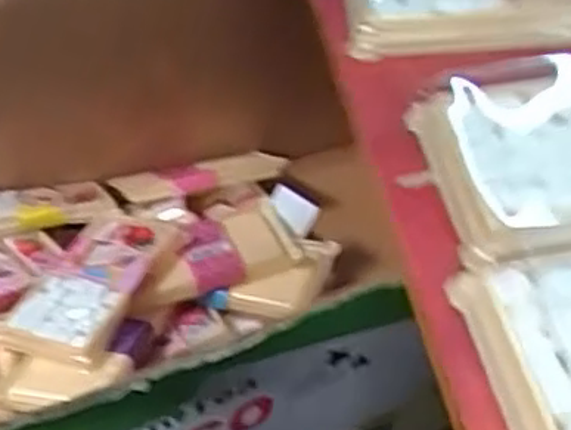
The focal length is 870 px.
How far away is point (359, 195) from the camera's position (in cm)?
79.9

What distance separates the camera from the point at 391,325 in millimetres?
465

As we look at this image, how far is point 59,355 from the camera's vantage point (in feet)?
1.892

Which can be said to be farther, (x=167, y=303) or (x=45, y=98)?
(x=45, y=98)

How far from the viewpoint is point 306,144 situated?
2.809 feet

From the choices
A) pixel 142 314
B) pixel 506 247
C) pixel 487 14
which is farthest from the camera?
pixel 142 314

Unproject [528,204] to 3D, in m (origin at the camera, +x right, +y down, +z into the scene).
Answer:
(0.078, -0.003, 0.274)

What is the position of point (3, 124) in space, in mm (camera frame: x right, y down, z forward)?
(-241, -77, 759)

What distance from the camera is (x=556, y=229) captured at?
265 millimetres

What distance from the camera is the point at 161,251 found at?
641 mm

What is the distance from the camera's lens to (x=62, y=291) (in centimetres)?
61.4

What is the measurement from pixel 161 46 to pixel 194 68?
1.46 inches

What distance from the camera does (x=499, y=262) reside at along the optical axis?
0.258 metres

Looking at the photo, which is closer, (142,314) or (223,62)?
(142,314)

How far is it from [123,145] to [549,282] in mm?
613

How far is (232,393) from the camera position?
0.456m

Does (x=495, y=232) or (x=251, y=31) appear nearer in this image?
(x=495, y=232)

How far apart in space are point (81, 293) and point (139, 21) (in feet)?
0.746

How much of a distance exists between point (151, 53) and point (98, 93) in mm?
66

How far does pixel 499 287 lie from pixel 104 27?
1.723 ft

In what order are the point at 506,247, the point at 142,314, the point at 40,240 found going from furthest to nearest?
the point at 40,240
the point at 142,314
the point at 506,247

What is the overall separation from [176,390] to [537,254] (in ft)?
0.724

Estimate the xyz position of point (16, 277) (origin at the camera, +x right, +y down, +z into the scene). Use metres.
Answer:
(-0.196, 0.046, 0.644)
